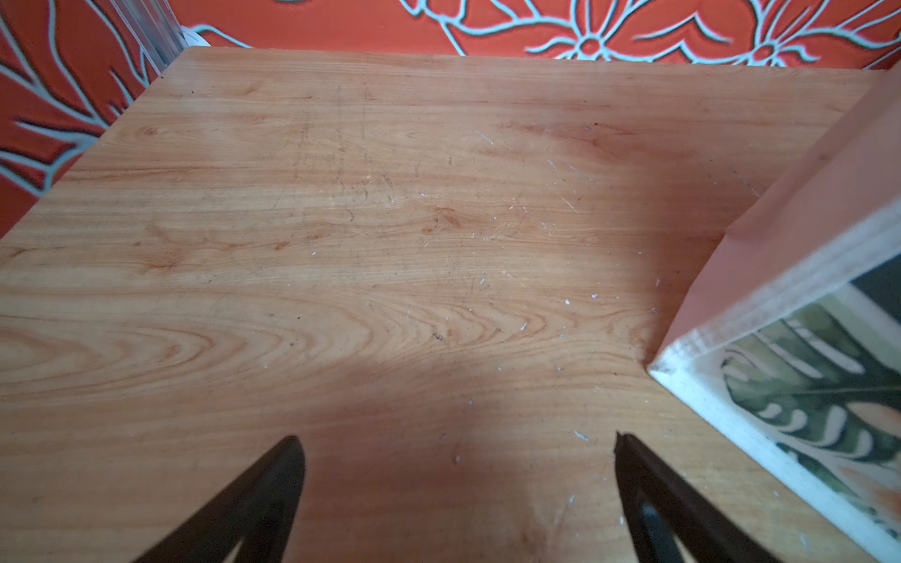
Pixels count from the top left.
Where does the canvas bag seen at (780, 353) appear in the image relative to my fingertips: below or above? above
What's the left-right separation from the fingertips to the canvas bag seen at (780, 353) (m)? right: 0.129 m
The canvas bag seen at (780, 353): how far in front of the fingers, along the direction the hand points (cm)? roughly 3.6 cm
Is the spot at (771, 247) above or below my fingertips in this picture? above
